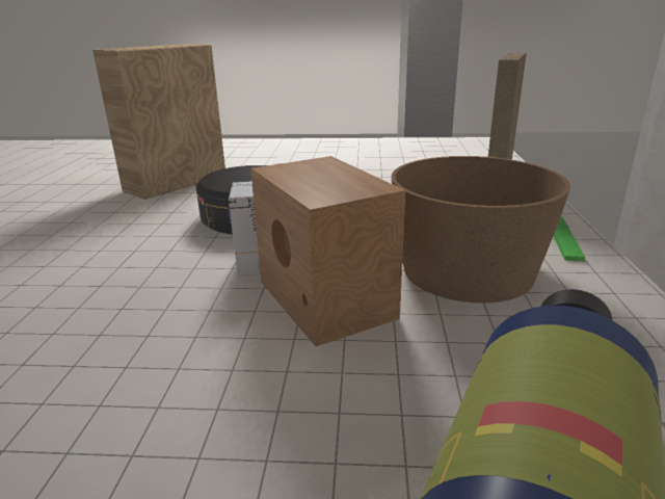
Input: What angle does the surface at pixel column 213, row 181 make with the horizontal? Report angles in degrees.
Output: 0
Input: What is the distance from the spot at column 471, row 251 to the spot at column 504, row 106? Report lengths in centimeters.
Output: 19
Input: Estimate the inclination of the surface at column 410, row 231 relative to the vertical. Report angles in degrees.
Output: 9
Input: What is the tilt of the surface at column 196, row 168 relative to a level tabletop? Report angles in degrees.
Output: 90
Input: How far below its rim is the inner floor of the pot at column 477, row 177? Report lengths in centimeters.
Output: 6
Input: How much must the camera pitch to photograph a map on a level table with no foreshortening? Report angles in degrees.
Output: 65
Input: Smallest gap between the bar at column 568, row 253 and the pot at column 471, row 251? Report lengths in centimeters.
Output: 3
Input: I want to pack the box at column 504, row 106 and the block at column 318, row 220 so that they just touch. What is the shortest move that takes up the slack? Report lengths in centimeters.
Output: 18
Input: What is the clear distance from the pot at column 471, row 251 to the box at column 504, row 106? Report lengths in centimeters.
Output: 8
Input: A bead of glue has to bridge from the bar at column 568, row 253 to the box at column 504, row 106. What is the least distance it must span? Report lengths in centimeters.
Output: 4
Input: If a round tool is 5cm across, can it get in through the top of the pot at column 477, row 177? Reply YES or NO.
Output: YES
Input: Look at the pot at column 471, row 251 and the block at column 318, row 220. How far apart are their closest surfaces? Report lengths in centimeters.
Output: 2
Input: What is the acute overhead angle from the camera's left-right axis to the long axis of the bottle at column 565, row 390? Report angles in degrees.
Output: 62
